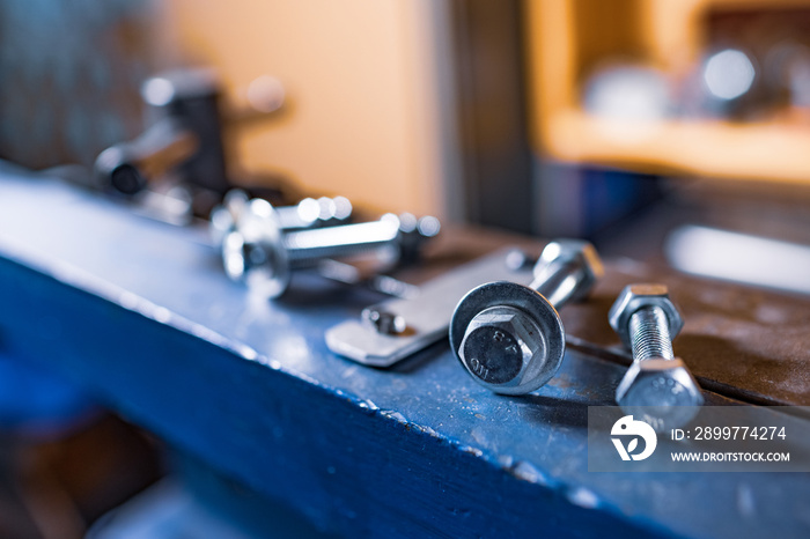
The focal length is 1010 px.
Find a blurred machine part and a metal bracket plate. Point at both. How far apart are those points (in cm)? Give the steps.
Blurred machine part: at (183, 138), depth ≈ 41.0 cm
Metal bracket plate: at (420, 314), depth ≈ 30.2 cm
Gap in the image plane ≈ 11.5 cm
Depth gap = 41.0 - 30.2 = 10.8 cm
Total distance = √(gap in the image plane² + depth gap²) = √(11.5² + 10.8²) = 15.8 cm
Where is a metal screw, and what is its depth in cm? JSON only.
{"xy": [296, 248], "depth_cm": 33.6}
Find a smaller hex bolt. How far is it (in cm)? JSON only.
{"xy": [522, 320], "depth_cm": 24.9}
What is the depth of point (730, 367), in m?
0.270
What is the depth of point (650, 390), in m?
0.237
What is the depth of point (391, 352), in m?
0.281
